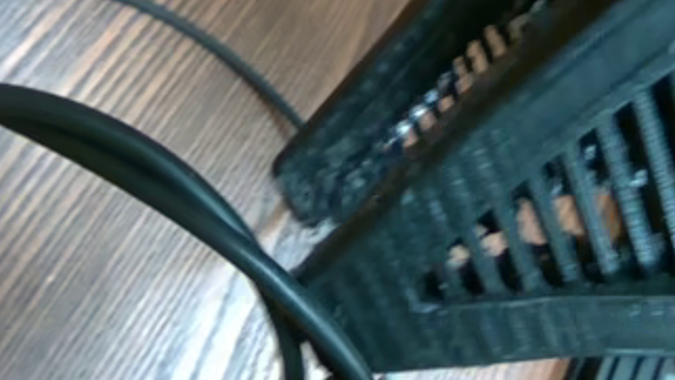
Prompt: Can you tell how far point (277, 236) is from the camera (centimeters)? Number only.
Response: 26.0

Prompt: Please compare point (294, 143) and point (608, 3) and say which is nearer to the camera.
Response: point (608, 3)

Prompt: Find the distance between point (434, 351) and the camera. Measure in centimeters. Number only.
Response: 9.0

